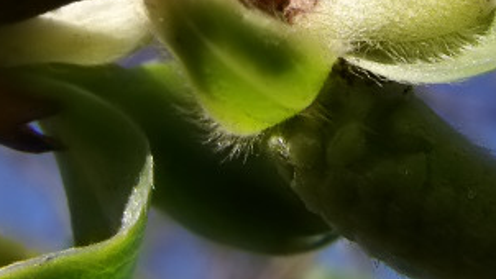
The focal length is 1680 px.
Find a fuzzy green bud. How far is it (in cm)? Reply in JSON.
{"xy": [404, 5], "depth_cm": 6.8}
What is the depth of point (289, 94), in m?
0.065
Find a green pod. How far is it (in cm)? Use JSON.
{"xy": [450, 207], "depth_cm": 6.7}
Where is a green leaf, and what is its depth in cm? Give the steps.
Pixel: (201, 161)
Edges: (43, 66), (306, 250)
Apparent size = sqrt((306 - 43)**2 + (250 - 66)**2) = 321 px
True size ~ 1.5 cm
Depth = focal length * true size / apparent size = 1680 * 1.5 / 321 = 7.9 cm
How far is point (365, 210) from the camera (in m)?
0.068
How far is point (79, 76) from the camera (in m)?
0.079
